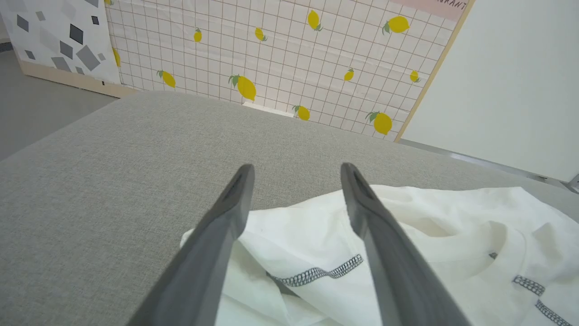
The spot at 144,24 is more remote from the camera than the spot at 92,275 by 67.0 centimetres.
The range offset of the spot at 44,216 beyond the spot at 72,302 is 4.3 centimetres.
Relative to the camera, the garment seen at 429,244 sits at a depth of 19.9 centimetres.
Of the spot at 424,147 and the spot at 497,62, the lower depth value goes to the spot at 497,62.
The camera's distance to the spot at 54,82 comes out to 102.8 centimetres.
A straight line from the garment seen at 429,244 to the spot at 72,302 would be 28.6 centimetres long.
